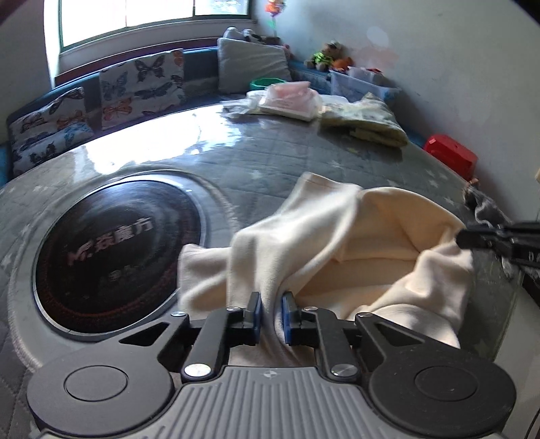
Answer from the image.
**Question:** How far does the camera sit from the grey quilted table located at (x=270, y=162)? Answer in a sentence.
**Answer:** I'd say 35.6 cm.

**Question:** So how far away from us is the round black cooktop disc located at (x=115, y=250) in this picture? Tell me briefly.
**Answer:** Maybe 22.9 cm.

**Question:** is the camera less than 58 cm away from the red stool located at (x=451, y=155)
True or false?
**Answer:** false

